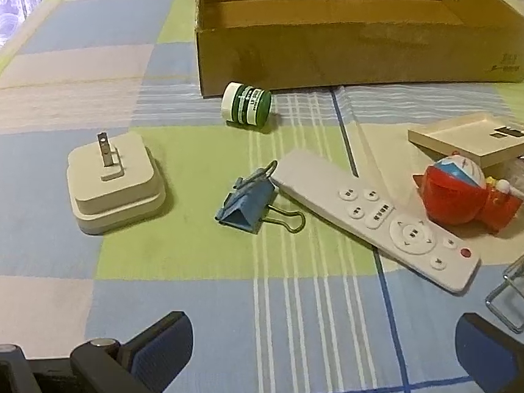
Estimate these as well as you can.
I need the white charger dock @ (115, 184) at the white remote. Do I move it left or right in the picture?

right

With respect to the picture, does the cardboard box @ (325, 2) head down or up to reach the white charger dock?

down

Compared with the white charger dock, which side is the blue binder clip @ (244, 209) on in the image, left or right?

right

In the picture, would the cardboard box @ (325, 2) be moved right or left to get to the white charger dock?

left

Assuming the cardboard box @ (325, 2) stays put, should the blue binder clip be carried down or up in the picture to reach it?

up

